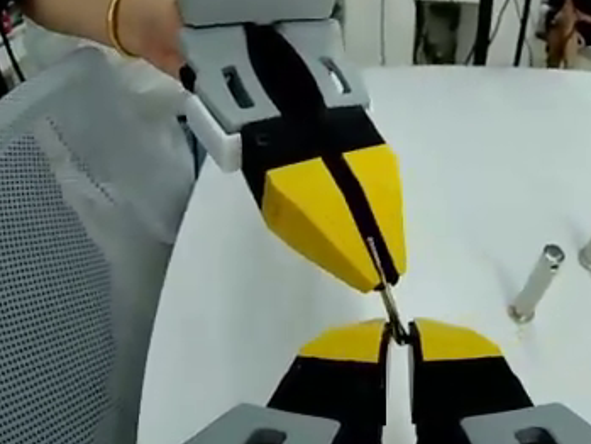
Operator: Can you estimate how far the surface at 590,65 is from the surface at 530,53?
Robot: 44.4 centimetres.
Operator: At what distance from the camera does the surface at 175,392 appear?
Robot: 19.5 centimetres.
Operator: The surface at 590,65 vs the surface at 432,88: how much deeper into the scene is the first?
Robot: 111.3 centimetres.
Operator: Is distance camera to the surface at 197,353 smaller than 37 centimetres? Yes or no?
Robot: Yes.
